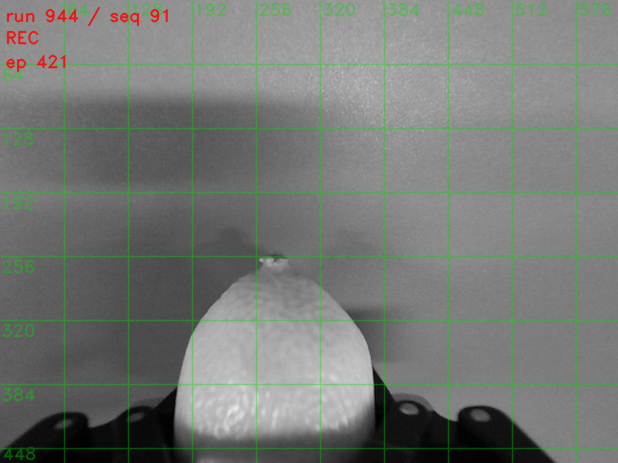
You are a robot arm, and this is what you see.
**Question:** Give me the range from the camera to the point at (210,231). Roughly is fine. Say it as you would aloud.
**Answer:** fifteen centimetres

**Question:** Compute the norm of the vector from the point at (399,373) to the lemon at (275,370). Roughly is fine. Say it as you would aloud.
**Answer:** ten centimetres

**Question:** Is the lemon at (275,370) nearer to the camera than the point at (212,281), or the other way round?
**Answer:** the lemon at (275,370)

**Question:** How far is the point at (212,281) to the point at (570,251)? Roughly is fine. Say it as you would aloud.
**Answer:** sixteen centimetres

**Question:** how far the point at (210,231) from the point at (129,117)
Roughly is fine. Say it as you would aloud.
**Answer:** five centimetres

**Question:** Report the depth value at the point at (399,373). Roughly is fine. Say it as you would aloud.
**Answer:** eighteen centimetres

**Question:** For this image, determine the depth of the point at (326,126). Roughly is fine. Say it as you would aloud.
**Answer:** fourteen centimetres

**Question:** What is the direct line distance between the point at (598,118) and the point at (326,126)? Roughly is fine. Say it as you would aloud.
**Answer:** eleven centimetres

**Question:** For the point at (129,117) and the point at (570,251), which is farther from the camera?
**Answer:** the point at (570,251)

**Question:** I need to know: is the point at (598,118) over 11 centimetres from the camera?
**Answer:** yes

